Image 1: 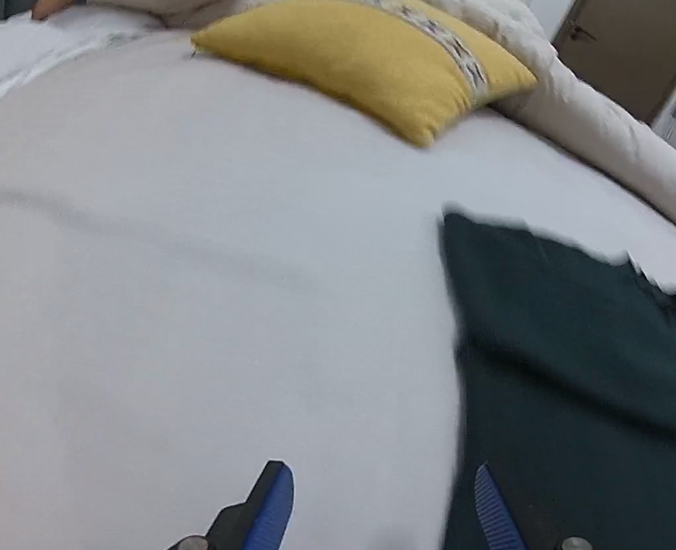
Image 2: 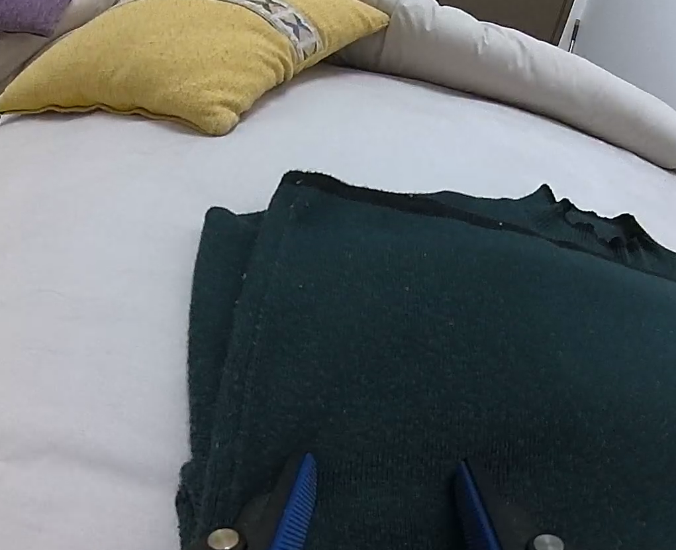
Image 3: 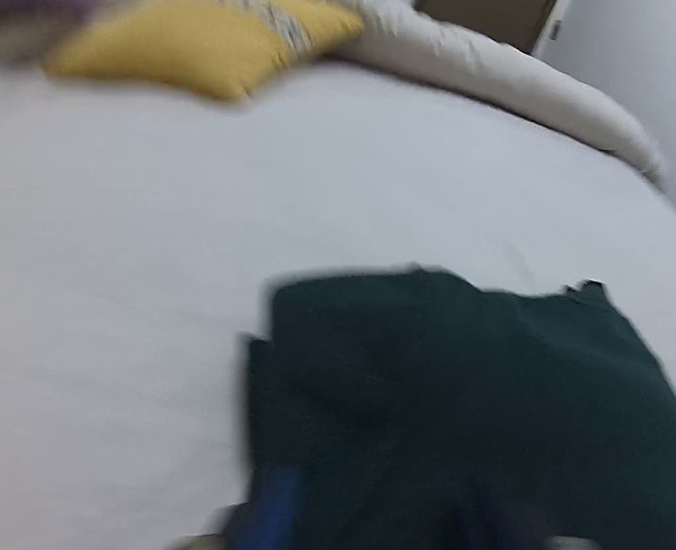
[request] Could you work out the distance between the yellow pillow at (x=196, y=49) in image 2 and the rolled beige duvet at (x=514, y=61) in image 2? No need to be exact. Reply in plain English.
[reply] My estimate is 49 centimetres.
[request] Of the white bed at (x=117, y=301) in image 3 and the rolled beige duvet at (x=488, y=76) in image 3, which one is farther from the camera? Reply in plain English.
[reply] That would be the rolled beige duvet.
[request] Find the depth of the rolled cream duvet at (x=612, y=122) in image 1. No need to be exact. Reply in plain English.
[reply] I'd estimate 62 centimetres.
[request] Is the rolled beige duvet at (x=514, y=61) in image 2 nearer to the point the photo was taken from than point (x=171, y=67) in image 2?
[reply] no
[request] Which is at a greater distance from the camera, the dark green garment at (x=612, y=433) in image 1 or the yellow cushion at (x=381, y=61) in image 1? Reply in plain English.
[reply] It would be the yellow cushion.
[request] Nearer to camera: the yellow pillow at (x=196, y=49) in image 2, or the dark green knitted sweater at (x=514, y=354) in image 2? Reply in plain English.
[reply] The dark green knitted sweater is closest.
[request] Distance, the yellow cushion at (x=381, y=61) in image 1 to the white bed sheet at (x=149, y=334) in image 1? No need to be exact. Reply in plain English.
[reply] My estimate is 44 centimetres.
